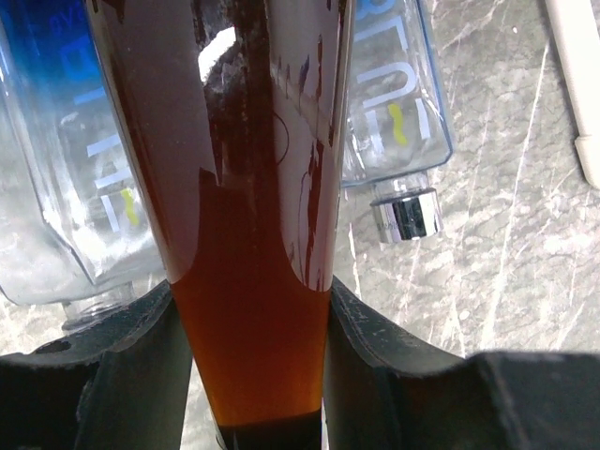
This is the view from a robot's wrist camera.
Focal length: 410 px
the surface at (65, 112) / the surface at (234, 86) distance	133 mm
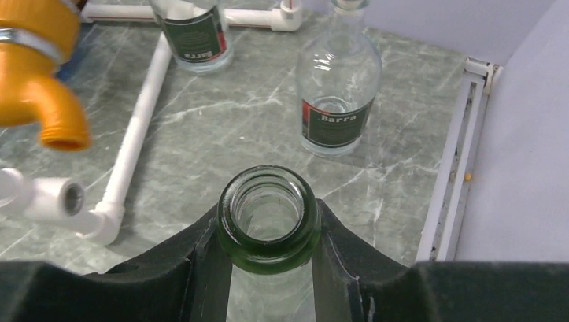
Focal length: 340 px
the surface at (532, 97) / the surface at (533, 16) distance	141 mm
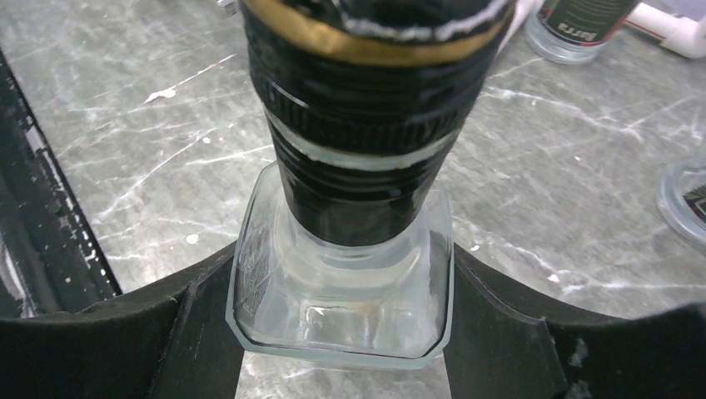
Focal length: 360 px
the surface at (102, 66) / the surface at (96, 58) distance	14 mm
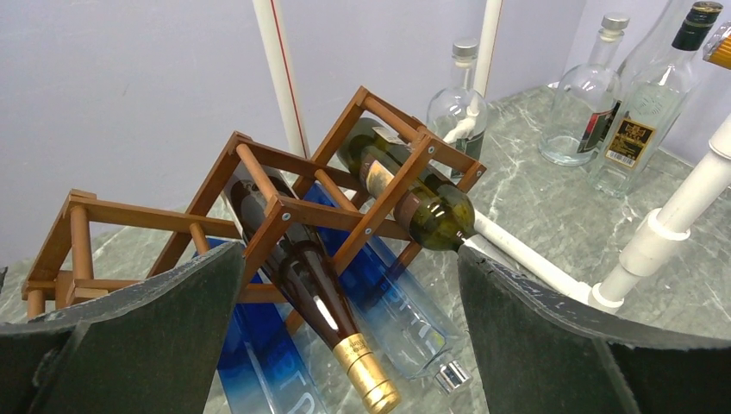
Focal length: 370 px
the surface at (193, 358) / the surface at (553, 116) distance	684 mm
